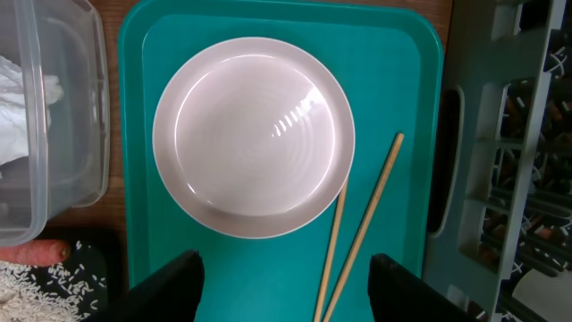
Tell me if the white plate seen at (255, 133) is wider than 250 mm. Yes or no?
no
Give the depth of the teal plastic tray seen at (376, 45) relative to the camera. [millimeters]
Depth: 288 mm.
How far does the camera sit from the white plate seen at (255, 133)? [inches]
The white plate seen at (255, 133) sits about 11.1 in away.
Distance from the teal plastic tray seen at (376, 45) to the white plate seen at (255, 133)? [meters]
About 0.150 m, straight-line.
